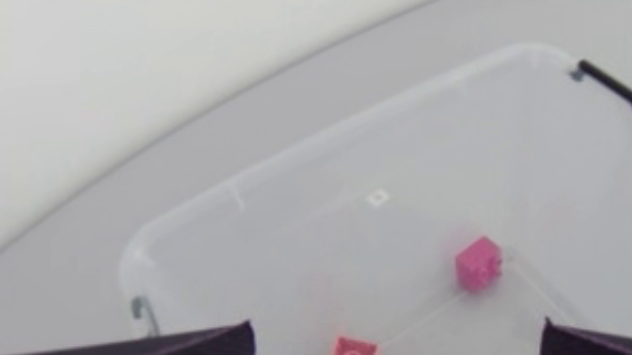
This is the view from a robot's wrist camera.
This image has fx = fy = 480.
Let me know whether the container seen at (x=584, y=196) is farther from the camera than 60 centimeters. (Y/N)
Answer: N
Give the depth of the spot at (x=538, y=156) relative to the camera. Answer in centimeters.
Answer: 30.4 centimeters.
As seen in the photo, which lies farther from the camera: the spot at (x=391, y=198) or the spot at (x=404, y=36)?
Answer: I think the spot at (x=404, y=36).
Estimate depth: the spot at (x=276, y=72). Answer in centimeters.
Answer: About 63.2 centimeters.
